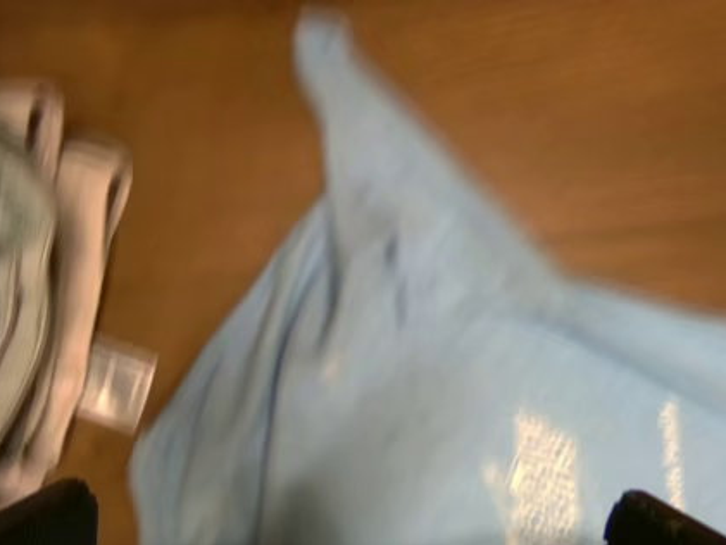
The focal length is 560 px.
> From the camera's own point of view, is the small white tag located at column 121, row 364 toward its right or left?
left
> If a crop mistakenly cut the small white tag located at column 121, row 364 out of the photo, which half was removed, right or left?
left
